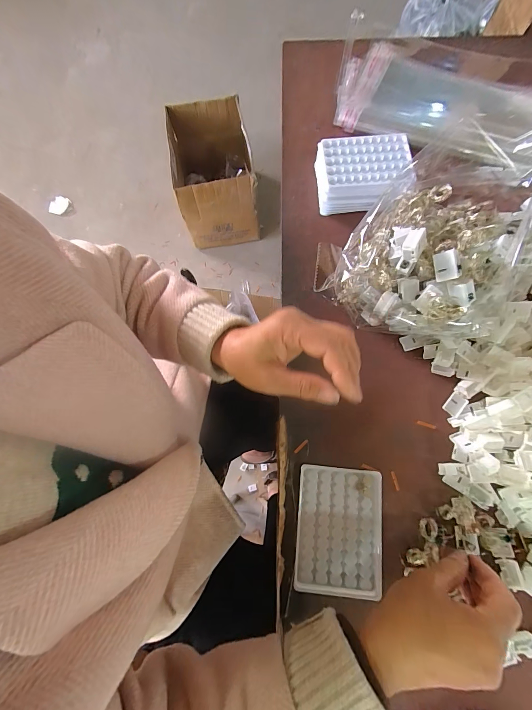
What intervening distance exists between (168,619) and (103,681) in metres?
0.256

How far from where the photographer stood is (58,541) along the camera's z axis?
0.165 metres

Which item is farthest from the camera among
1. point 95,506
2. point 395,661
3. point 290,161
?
point 290,161

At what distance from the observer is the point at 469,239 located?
10.96 inches

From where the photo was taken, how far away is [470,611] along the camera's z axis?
232 millimetres

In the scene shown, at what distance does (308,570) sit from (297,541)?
0.098 ft

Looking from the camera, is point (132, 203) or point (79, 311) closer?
point (79, 311)

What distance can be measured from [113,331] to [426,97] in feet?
2.012

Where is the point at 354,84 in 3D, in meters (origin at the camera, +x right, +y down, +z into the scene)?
(0.139, -0.425, 0.470)

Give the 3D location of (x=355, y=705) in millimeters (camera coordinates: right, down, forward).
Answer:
(62, 243, 207)

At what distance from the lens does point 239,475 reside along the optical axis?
1036 millimetres

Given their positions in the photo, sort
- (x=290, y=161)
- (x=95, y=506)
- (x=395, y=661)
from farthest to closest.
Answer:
(x=290, y=161)
(x=395, y=661)
(x=95, y=506)

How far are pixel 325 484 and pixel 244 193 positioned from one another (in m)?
0.972

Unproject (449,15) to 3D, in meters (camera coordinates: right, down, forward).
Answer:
(0.765, -1.409, 1.245)

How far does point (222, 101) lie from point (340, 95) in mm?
831

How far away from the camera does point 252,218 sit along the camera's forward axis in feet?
3.589

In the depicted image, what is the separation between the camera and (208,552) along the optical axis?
40.6 cm

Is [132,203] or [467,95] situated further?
[132,203]

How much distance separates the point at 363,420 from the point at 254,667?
0.254 meters

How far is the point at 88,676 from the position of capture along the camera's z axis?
0.167 metres

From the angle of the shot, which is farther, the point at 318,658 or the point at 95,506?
the point at 318,658

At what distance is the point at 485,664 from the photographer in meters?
0.210

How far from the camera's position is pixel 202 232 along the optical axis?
1136 millimetres
